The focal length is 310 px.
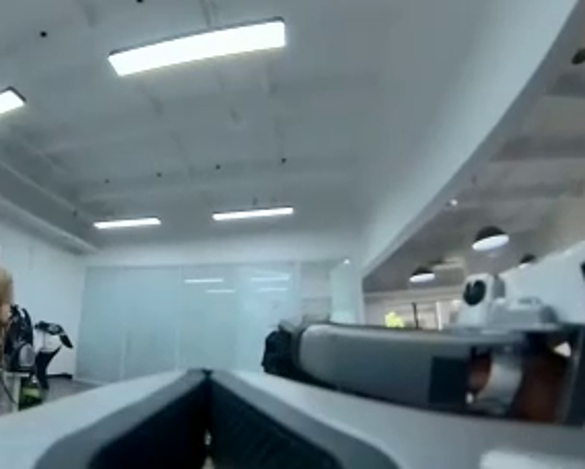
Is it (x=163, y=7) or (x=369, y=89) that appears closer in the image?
(x=163, y=7)

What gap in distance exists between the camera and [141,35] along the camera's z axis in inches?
84.36

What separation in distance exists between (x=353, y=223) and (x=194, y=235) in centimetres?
267.6

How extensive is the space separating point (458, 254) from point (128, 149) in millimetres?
6209

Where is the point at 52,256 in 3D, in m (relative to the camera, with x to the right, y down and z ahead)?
(-3.768, 0.394, 3.965)

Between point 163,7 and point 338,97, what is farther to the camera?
point 338,97

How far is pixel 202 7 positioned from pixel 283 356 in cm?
198.5

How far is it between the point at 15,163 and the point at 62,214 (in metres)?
1.21

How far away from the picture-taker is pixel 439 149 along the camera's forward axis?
2446mm

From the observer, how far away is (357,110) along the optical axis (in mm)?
3627

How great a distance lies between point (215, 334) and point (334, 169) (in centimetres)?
307.8

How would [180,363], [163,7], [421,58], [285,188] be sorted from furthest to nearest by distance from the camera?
[285,188] → [180,363] → [421,58] → [163,7]

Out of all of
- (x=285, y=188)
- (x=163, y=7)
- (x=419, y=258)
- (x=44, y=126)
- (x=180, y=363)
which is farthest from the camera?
(x=419, y=258)

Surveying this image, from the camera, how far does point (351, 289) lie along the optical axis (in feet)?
16.88

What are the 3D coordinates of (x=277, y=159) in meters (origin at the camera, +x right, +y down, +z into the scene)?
(-0.198, -1.091, 4.508)

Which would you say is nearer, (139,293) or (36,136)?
(36,136)

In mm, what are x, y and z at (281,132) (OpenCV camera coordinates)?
(-107, -1288, 3886)

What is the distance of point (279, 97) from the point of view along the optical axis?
3.25 metres

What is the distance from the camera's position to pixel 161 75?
8.619 feet

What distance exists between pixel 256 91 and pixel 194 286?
310.9 centimetres

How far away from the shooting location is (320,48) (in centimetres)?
268.2

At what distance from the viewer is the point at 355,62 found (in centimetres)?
291.9

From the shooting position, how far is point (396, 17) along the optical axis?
2.43 m
